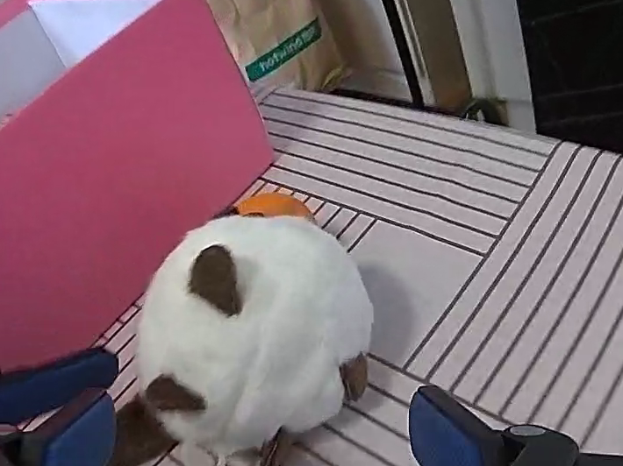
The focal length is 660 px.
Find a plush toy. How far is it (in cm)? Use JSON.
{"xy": [256, 317], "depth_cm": 19.1}
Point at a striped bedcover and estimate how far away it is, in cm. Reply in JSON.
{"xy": [612, 301], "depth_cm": 21.5}
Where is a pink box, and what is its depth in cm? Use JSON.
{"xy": [100, 111], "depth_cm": 26.6}
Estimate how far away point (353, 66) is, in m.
1.464
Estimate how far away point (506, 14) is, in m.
1.012
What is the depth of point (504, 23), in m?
1.030
